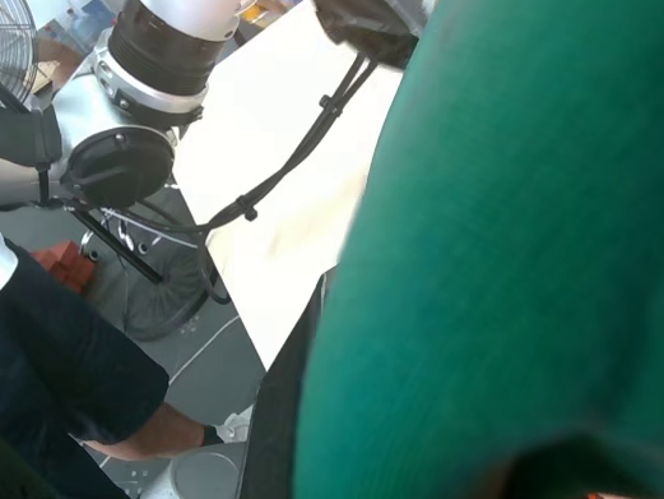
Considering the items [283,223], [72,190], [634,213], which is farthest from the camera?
[283,223]

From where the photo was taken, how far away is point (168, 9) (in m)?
0.240

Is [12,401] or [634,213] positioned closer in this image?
[634,213]

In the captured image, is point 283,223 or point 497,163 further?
point 283,223

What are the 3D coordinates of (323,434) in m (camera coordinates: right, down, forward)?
(-0.001, 0.021, 0.057)

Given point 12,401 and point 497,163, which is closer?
point 497,163

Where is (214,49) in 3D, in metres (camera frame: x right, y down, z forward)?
(-0.062, -0.107, 0.266)

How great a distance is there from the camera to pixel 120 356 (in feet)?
2.618

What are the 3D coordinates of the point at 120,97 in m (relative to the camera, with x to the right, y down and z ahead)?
(-0.116, -0.083, 0.276)

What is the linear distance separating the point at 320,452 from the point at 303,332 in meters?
0.020

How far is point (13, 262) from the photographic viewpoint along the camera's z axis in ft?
2.208

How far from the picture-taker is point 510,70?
2.05 inches

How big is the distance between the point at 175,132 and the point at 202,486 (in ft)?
0.872

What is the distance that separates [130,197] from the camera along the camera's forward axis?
0.306 meters

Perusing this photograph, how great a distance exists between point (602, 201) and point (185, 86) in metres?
0.263

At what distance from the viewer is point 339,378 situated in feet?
0.189

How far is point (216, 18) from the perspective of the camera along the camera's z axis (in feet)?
0.814

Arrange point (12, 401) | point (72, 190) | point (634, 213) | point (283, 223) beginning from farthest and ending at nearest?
1. point (12, 401)
2. point (283, 223)
3. point (72, 190)
4. point (634, 213)

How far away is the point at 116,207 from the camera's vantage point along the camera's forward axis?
308 millimetres

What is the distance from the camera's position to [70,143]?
281 millimetres

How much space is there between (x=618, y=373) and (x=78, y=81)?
1.021ft

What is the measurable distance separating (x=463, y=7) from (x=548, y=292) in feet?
0.113

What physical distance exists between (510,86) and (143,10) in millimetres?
244
